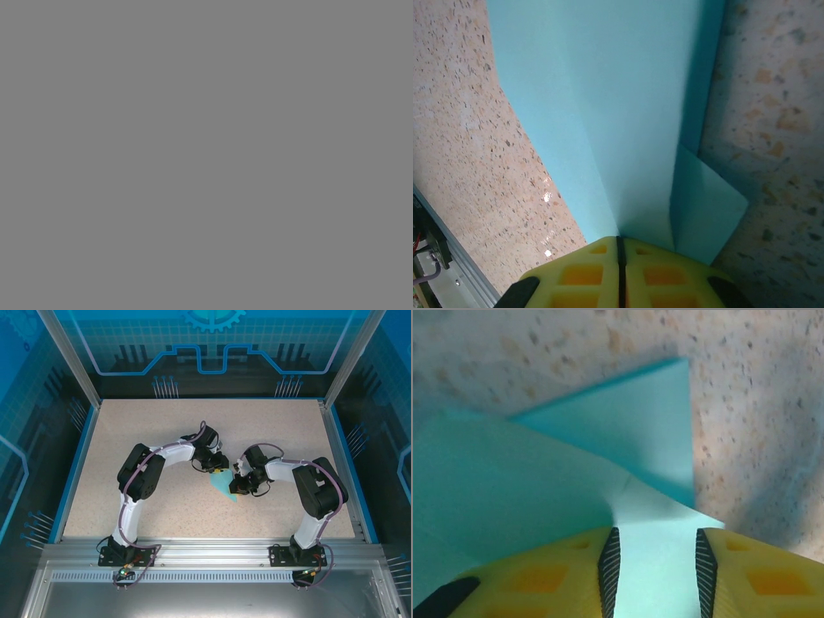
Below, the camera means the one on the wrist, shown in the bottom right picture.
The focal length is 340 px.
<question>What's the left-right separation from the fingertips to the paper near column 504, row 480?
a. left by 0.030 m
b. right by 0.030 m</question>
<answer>a. left by 0.030 m</answer>
